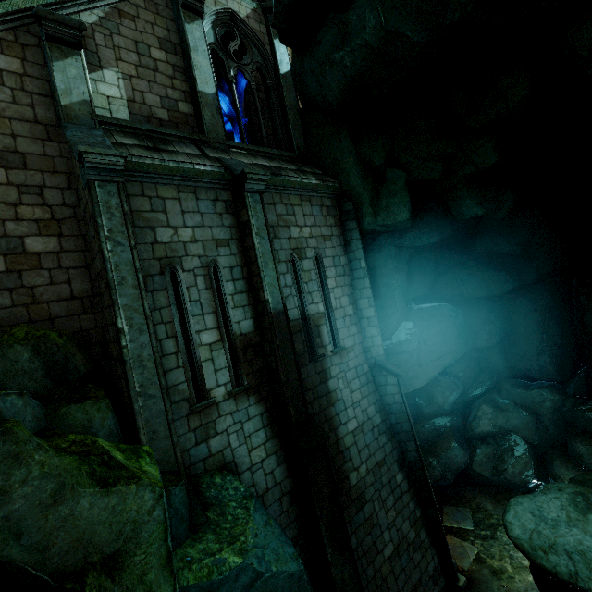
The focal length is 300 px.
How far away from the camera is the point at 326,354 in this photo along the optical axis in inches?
348

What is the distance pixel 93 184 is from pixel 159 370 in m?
3.45

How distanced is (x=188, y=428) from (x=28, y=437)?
139 inches

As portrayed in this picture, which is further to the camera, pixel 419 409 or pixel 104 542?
pixel 419 409

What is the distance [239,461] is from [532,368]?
14.4 metres

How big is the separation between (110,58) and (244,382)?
836cm

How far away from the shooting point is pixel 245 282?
7426 millimetres

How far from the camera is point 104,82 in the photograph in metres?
6.92

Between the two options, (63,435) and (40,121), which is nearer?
(63,435)

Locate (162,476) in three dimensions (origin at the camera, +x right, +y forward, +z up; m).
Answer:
(-2.28, 5.04, -3.08)

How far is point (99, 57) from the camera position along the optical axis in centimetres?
692

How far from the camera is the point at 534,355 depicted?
13734 millimetres

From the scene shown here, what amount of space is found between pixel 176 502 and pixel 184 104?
364 inches

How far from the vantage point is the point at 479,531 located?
38.3 feet

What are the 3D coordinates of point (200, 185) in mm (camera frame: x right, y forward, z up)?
(-2246, 6945, 2594)

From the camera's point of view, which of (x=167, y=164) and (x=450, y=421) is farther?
(x=450, y=421)

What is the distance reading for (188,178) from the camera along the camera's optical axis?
6.69 meters

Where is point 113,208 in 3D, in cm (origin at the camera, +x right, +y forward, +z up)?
(-327, 529, 156)

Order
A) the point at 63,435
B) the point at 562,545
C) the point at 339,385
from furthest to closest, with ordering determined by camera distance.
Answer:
the point at 339,385 → the point at 562,545 → the point at 63,435

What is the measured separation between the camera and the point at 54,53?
600 centimetres

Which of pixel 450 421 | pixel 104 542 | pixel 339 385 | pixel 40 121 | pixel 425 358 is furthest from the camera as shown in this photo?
pixel 450 421

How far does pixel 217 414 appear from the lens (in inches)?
258

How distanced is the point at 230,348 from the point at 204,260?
218 centimetres
